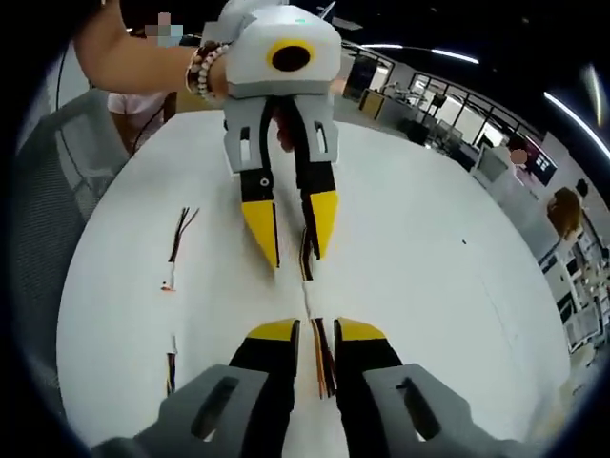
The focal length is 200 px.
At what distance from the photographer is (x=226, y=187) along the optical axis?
0.24m

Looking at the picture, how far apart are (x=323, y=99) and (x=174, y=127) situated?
0.42m

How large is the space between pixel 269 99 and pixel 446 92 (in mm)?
6735

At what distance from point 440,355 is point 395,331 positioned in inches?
2.58

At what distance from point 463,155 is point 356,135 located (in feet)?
15.01

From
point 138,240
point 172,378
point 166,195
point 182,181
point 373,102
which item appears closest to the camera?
point 172,378

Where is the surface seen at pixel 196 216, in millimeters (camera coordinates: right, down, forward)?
(-126, -19, 196)

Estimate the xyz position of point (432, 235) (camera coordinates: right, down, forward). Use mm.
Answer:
(189, 3, 279)

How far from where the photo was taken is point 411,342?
15.6 centimetres

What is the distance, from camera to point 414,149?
0.62 m

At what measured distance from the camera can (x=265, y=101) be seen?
0.404 ft

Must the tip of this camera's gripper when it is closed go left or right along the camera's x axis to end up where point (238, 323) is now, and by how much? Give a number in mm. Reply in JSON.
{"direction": "left", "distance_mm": 68}

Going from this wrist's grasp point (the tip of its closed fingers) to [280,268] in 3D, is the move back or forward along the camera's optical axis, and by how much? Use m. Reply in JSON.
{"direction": "forward", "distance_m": 0.054}

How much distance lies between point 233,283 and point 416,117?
582.0cm

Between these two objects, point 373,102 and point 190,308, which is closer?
point 190,308

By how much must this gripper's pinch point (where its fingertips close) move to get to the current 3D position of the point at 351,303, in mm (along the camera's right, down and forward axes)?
(24, 8, 45)

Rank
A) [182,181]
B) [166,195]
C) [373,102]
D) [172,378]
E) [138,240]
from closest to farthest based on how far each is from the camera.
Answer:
[172,378], [138,240], [166,195], [182,181], [373,102]

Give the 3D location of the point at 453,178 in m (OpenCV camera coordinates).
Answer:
(0.478, -0.184, 0.546)

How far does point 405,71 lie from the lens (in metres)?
4.07

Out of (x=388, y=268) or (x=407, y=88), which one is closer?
(x=388, y=268)

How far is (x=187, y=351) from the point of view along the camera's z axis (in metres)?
0.11

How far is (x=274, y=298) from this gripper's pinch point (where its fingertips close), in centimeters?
5.4

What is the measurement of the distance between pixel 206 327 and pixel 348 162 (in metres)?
0.35

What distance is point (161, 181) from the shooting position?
8.59 inches

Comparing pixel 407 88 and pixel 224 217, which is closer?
pixel 224 217

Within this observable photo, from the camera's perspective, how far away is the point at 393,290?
19.3 centimetres

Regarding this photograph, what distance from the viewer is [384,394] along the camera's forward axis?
4.4 cm
